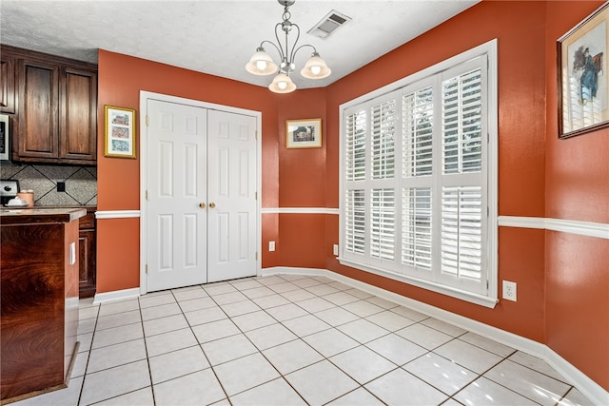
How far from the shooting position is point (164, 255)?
3.21 metres

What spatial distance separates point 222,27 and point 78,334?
282 cm

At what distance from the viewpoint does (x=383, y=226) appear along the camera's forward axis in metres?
2.97

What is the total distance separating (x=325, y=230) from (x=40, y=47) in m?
3.73

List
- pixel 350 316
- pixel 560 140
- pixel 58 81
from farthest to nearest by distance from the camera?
pixel 58 81 > pixel 350 316 > pixel 560 140

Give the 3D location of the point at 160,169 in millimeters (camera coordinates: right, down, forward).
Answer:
(-1639, -379, 3172)

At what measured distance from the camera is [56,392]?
1.50m

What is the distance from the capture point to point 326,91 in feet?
12.6

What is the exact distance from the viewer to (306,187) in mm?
3920

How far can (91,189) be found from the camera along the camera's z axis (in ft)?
11.2

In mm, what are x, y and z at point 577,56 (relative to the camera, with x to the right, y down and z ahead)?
(1565, -841, 1602)

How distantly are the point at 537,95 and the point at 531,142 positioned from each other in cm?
31

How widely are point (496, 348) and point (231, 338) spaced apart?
6.20ft

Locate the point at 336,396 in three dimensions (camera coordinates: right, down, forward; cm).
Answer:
(17, 102, 147)

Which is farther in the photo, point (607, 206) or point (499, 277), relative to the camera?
point (499, 277)

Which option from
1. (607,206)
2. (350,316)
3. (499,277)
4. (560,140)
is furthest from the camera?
(350,316)

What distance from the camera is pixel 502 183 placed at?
202 cm

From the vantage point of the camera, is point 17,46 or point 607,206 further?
point 17,46

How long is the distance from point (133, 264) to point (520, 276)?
11.6 ft

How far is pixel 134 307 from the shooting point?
2.71 meters

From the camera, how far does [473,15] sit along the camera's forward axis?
222cm

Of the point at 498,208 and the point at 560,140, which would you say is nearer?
the point at 560,140

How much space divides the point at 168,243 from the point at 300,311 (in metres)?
1.74
